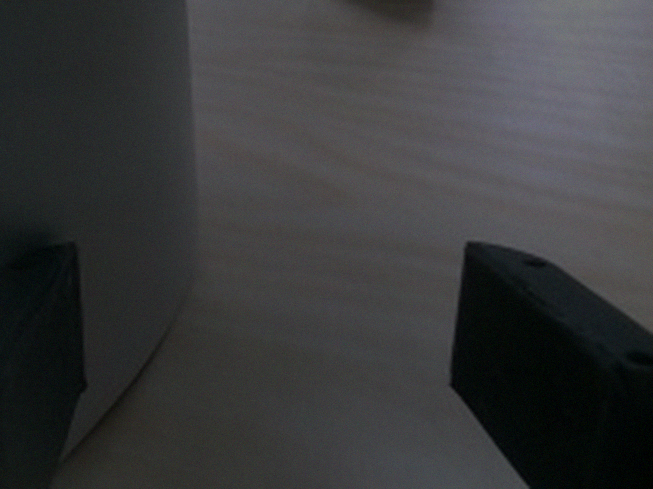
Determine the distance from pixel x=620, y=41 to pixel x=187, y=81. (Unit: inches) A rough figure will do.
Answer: I get 7 in.
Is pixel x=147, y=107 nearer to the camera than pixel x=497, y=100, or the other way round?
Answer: pixel x=147, y=107
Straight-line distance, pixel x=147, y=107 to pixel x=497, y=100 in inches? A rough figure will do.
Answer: Best guess: 6 in.
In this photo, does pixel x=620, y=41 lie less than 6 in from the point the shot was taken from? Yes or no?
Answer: no
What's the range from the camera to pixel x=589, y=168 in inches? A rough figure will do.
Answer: About 9 in from the camera.
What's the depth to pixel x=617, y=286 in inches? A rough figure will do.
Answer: Approximately 8 in.
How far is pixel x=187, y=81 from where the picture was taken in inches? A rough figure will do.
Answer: Looks like 6 in.
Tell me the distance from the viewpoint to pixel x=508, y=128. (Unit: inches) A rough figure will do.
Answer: Somewhere near 9 in.
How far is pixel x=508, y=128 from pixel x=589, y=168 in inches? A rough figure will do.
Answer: Roughly 1 in.
